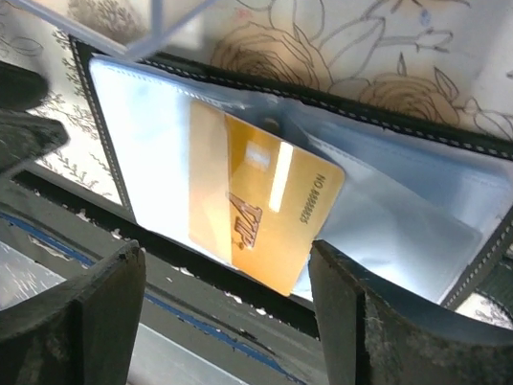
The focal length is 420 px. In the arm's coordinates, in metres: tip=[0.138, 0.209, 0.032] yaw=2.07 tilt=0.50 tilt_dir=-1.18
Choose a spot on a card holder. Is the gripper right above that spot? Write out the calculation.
Card holder: pixel (482, 178)
Going straight down, the gripper lands at: (247, 217)
Gap right in the image ≈ 0.065 m
Gap up in the image ≈ 0.044 m
Image right, in the arm's axes = (cos(yaw), sin(yaw)) = (cos(2.07), sin(2.07)) = (-0.479, 0.878)
Image up, in the arm's axes = (-sin(yaw), cos(yaw)) = (-0.878, -0.479)
Move = gap right × image right + gap up × image up = 0.065 × (-0.479, 0.878) + 0.044 × (-0.878, -0.479) = (-0.070, 0.036) m
Goal = tip + move = (0.138, 0.209) + (-0.070, 0.036) = (0.068, 0.245) m
Distance to move = √((-0.070)² + 0.036²) = 0.079 m
Lined up (within 0.02 m)? 0.079 ≥ 0.02, so no
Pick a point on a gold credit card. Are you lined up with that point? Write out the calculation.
Gold credit card: pixel (265, 187)
Going straight down, the gripper lands at: (247, 217)
Gap right in the image ≈ 0.006 m
Gap up in the image ≈ 0.019 m
Image right, in the arm's axes = (cos(yaw), sin(yaw)) = (cos(2.07), sin(2.07)) = (-0.479, 0.878)
Image up, in the arm's axes = (-sin(yaw), cos(yaw)) = (-0.878, -0.479)
Move = gap right × image right + gap up × image up = 0.006 × (-0.479, 0.878) + 0.019 × (-0.878, -0.479) = (-0.020, -0.004) m
Goal = tip + move = (0.138, 0.209) + (-0.020, -0.004) = (0.118, 0.205) m
Distance to move = √((-0.020)² + (-0.004)²) = 0.02040 m
Lined up (within 0.02 m)? 0.02040 ≥ 0.02, so no
